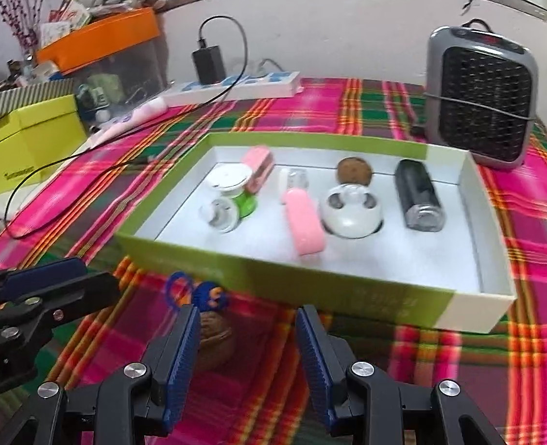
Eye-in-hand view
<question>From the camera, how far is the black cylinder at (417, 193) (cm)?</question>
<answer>The black cylinder at (417, 193) lies at roughly 19.4 cm from the camera.</answer>
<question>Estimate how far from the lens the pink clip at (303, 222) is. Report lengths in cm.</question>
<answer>The distance from the camera to the pink clip at (303, 222) is 18.4 cm.</answer>
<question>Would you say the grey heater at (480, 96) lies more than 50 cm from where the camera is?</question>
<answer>nope</answer>
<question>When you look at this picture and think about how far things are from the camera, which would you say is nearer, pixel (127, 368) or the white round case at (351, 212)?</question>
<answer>Pixel (127, 368) and the white round case at (351, 212) differ in depth, and the closer of them is pixel (127, 368).</answer>
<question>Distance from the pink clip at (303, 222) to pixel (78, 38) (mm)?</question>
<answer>The Euclidean distance from pixel (78, 38) to the pink clip at (303, 222) measures 570 mm.</answer>
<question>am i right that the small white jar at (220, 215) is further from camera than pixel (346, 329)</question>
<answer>yep</answer>
